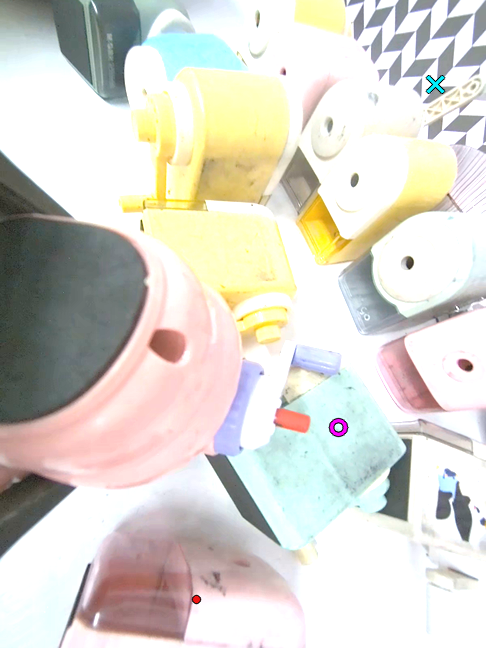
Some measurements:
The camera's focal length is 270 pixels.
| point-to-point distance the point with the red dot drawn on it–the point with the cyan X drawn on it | 57.2 cm |
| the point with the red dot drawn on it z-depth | 10.2 cm |
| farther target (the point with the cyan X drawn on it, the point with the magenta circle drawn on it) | the point with the cyan X drawn on it |
